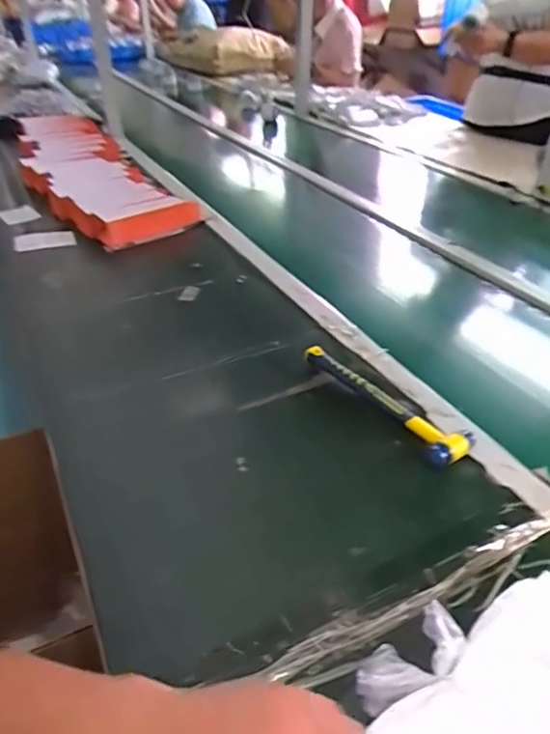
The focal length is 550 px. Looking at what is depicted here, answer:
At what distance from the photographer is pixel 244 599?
0.609m

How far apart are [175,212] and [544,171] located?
807 millimetres

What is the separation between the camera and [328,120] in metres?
1.985

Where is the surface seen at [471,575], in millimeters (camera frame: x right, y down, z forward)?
(169, 179, 472)

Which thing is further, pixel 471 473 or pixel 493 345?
pixel 493 345

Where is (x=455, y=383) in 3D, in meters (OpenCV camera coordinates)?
(0.608, 0.057, 1.848)

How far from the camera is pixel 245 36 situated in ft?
8.141

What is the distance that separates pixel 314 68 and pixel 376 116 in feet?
1.121

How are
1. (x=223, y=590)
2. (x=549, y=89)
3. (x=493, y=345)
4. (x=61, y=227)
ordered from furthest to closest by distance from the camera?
1. (x=493, y=345)
2. (x=549, y=89)
3. (x=61, y=227)
4. (x=223, y=590)

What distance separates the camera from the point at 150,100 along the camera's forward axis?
218.1 cm

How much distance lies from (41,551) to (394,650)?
604mm

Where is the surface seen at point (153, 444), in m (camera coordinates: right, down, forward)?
(-0.177, 0.114, 0.804)

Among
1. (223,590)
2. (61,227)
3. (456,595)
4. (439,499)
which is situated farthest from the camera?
(61,227)

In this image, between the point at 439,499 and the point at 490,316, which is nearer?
the point at 439,499

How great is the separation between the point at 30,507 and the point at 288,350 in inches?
17.86

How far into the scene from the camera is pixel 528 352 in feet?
6.843

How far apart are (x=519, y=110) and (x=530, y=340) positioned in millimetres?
819

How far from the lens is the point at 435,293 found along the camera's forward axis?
6.645ft

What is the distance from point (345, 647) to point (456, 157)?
1.697 metres

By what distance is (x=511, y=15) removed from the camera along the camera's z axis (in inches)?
61.53

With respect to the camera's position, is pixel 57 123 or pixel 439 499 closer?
pixel 439 499

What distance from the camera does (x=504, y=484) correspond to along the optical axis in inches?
22.20

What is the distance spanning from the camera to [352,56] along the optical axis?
238.1cm
